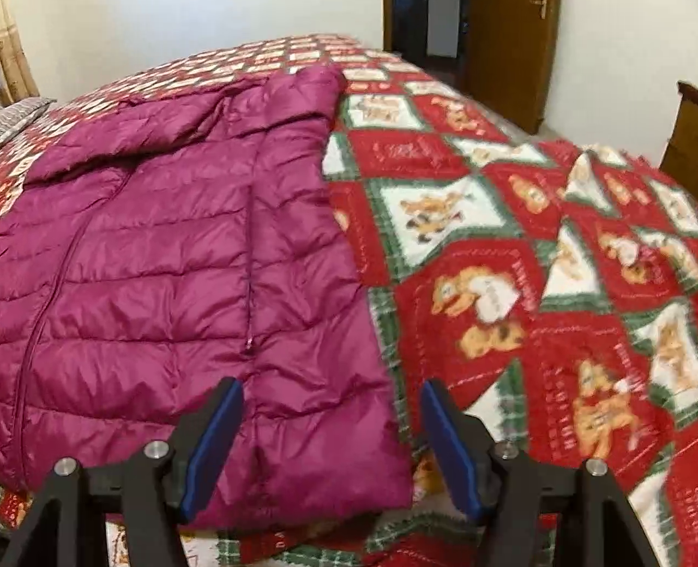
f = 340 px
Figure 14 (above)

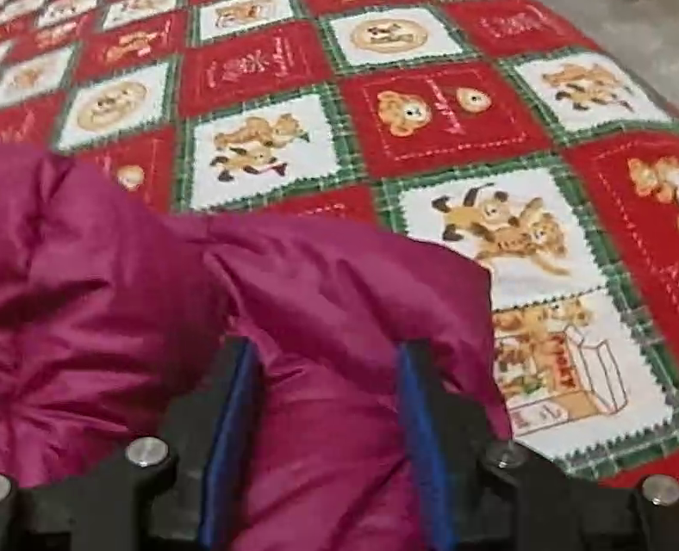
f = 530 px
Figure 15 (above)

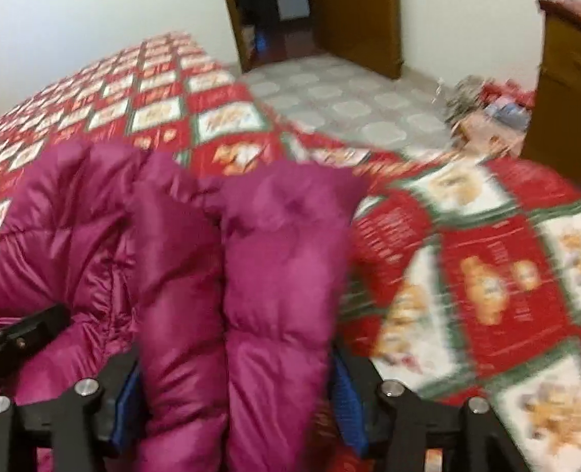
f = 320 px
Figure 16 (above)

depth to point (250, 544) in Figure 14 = 125 mm
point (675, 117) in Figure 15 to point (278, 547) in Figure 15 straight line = 316 mm
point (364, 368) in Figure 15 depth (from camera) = 122 mm
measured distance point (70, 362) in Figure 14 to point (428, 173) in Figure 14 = 298 mm
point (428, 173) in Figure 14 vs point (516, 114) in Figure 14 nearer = point (428, 173) in Figure 14
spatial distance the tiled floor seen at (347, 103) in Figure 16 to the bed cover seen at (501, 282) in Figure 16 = 1813 mm
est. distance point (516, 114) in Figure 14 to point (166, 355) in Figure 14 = 2720 mm
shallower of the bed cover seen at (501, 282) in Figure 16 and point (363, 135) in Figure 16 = the bed cover seen at (501, 282) in Figure 16
